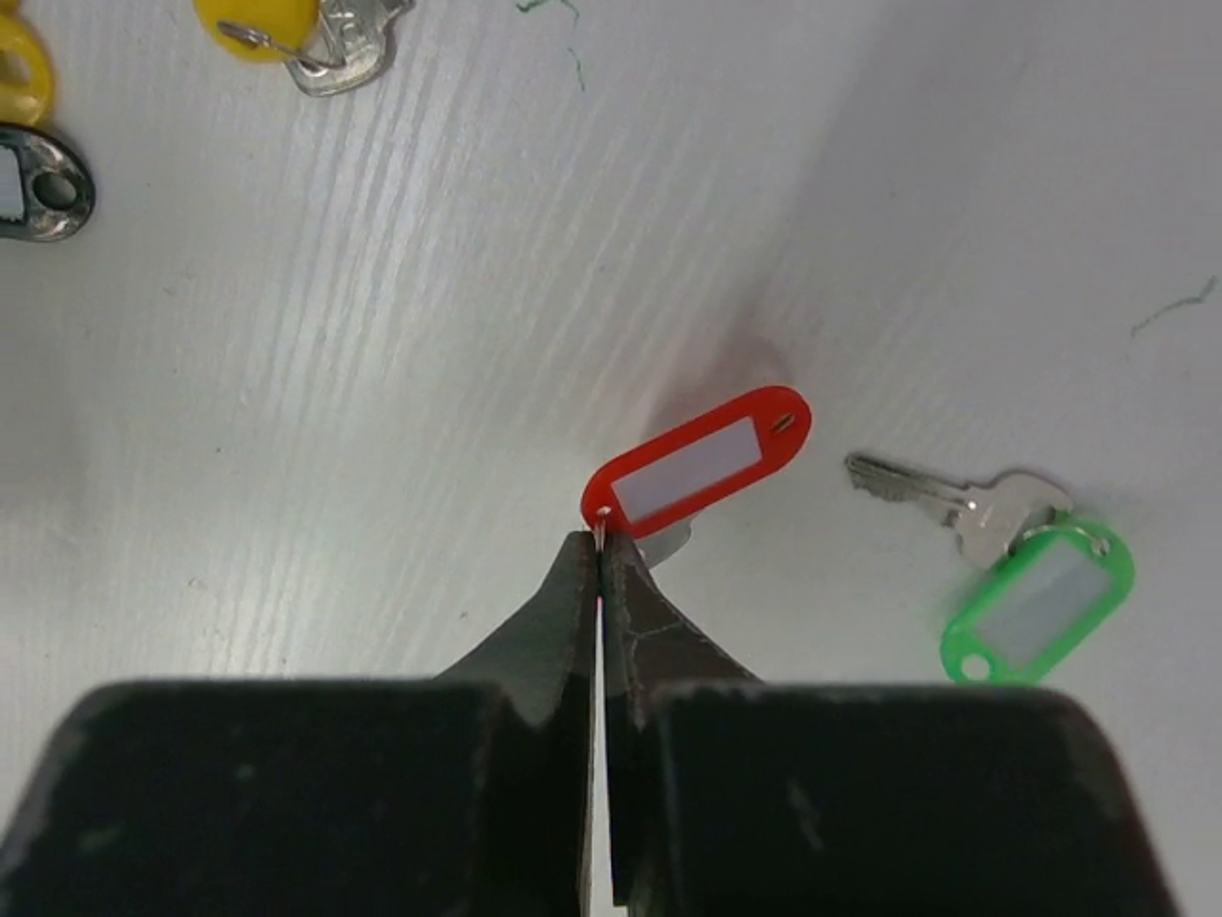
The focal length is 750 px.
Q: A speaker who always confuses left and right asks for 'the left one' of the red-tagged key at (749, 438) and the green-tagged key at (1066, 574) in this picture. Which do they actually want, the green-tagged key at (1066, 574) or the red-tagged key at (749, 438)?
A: The green-tagged key.
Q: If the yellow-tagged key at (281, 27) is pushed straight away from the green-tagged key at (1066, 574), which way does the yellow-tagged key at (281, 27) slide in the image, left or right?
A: Left.
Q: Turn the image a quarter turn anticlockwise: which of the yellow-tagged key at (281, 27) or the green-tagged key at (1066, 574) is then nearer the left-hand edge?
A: The yellow-tagged key.
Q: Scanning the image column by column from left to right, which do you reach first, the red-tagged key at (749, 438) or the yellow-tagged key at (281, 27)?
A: The yellow-tagged key.
